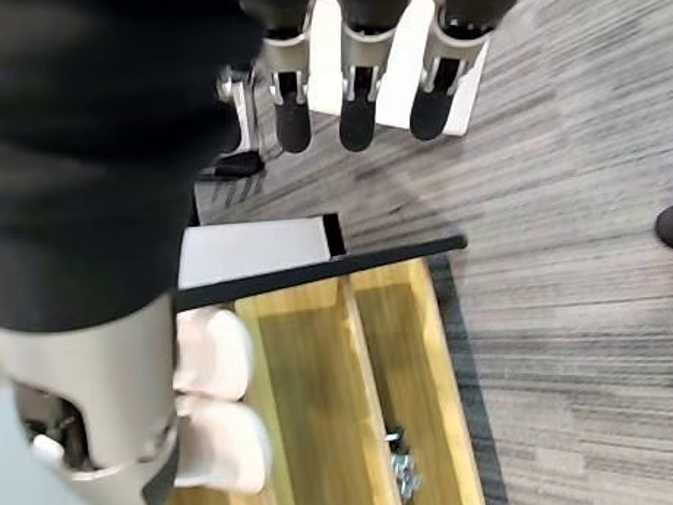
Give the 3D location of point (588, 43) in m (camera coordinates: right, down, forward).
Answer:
(0.329, -0.276, 0.647)

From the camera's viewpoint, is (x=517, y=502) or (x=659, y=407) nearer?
(x=659, y=407)

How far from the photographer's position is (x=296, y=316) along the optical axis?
655 mm

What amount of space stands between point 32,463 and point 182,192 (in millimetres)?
627

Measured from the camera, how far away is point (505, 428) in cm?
80.0

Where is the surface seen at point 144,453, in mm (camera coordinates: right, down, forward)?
(-32, 34, 74)

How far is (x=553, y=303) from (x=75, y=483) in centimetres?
74.5

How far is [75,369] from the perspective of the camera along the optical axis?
2.27 inches

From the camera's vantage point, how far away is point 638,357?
0.663 meters

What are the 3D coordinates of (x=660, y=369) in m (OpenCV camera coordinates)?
(0.407, 0.148, 0.648)

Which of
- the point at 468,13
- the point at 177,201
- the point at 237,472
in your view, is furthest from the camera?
the point at 237,472

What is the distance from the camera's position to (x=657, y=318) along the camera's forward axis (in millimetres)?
643

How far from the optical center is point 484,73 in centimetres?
74.2

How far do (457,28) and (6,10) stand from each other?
0.336 feet

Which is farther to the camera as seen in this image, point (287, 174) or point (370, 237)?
point (287, 174)

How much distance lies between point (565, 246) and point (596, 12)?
0.311 m

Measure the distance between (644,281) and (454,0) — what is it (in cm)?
67.9

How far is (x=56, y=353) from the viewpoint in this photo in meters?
0.055

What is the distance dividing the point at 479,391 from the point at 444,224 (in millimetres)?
287

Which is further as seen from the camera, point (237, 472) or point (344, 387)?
point (344, 387)

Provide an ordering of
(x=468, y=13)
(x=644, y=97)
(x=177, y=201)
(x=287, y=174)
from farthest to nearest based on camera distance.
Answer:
(x=287, y=174)
(x=644, y=97)
(x=468, y=13)
(x=177, y=201)

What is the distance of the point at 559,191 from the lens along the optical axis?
27.42 inches

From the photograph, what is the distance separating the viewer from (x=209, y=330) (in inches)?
18.14
